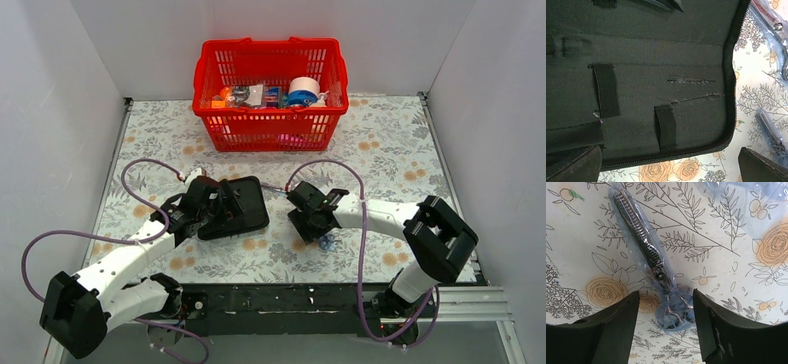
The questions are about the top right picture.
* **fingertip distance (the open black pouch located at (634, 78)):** 81 mm
